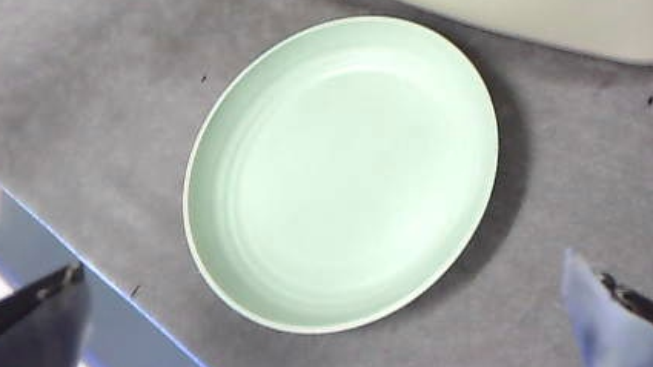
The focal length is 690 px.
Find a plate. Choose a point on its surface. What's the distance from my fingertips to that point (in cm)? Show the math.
Where the fingertips would meet: pixel (334, 281), depth ≈ 13.4 cm
Plate: pixel (346, 174), depth ≈ 42.0 cm
Ahead = object depth − fingertip depth = 42.0 − 13.4 = 28.6 cm
Right of the fingertips ≈ 0.7 cm
Down from the fingertips ≈ -1.0 cm
Distance = √(ahead² + right² + down²) = √(28.6² + 0.7² + (-1.0)²) = 28.6 cm
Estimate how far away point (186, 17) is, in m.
0.549
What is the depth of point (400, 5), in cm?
46.5
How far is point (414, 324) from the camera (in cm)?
36.9
